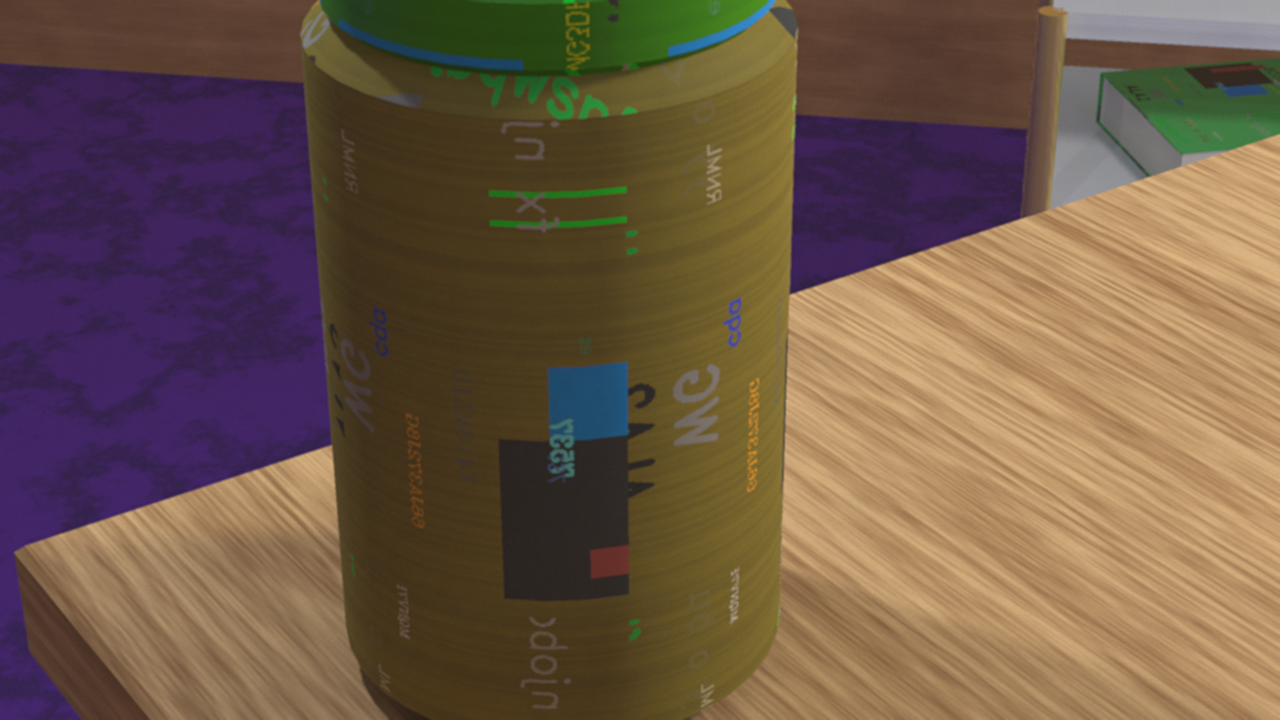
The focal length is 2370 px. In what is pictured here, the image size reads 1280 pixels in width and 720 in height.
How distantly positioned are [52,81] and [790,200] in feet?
9.243

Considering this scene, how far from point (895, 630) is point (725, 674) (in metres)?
0.047

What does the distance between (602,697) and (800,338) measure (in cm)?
17.3

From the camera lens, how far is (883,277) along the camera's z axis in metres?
0.610

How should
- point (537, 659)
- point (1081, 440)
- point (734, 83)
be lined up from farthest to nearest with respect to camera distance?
point (1081, 440) → point (537, 659) → point (734, 83)

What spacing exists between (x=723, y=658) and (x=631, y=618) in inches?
1.03

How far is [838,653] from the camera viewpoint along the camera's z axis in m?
0.466

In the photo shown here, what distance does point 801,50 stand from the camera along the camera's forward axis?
9.688 feet

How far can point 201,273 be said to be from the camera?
102.70 inches

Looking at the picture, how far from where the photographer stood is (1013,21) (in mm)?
2887

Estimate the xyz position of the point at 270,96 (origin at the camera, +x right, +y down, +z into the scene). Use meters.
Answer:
(-0.477, -0.340, 3.052)

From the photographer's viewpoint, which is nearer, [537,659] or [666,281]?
[666,281]

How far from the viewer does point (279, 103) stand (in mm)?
3032

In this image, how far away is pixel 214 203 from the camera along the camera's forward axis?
276.8 centimetres

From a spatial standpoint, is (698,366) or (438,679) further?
(438,679)

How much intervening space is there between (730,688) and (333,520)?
0.109 m

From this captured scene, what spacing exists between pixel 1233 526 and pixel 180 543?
0.737ft

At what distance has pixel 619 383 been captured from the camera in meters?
0.398

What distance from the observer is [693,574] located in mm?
424

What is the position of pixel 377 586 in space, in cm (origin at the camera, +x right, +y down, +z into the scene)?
(-4.8, 4.2, 43.4)

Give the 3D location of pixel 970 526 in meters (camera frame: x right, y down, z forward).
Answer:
(0.071, 0.036, 0.507)

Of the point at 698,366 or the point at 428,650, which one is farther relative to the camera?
the point at 428,650

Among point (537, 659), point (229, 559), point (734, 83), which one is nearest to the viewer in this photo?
point (734, 83)
